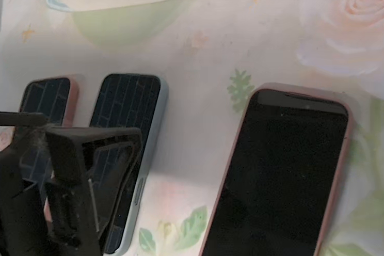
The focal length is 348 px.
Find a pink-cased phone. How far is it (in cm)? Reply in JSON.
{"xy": [272, 209], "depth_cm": 23.7}
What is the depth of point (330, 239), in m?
0.222
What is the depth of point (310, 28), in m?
0.277
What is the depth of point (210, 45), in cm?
31.5
